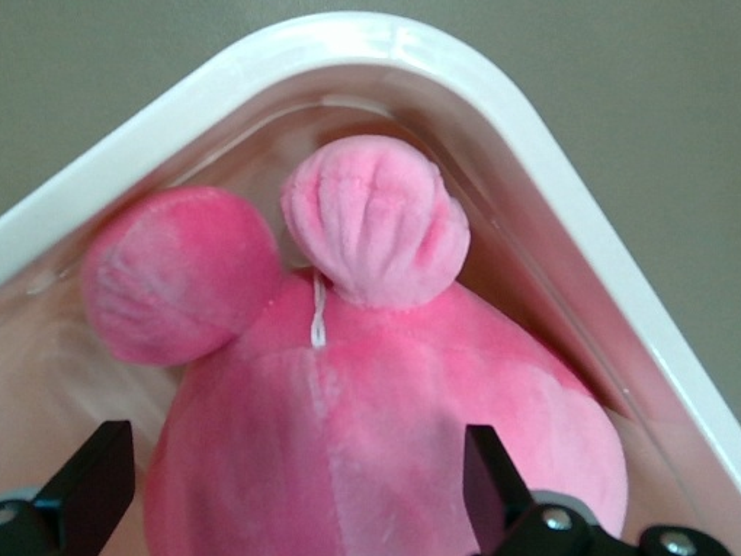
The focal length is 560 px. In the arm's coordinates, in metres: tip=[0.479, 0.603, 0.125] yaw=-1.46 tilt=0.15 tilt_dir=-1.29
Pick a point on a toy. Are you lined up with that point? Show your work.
Toy: pixel (307, 460)
Where the gripper would land: (305, 438)
Offset right in the picture ≈ 0.000 m
Offset up in the picture ≈ -0.003 m
Picture right, in the arm's axes = (cos(yaw), sin(yaw)) = (cos(-1.46), sin(-1.46)) = (0.111, -0.994)
Picture up, in the arm's axes = (-sin(yaw), cos(yaw)) = (0.994, 0.111)
Move = offset right · picture right + offset up · picture up = 0.000 · (0.111, -0.994) + (-0.003) · (0.994, 0.111) = (-0.003, 0.000) m
Target = tip + move = (0.479, 0.603) + (-0.003, 0.000) = (0.476, 0.603) m
Length of the move = √((-0.003)² + 0.000²) = 0.003 m
Lined up (within 0.02 m)? 0.003 < 0.02, so yes
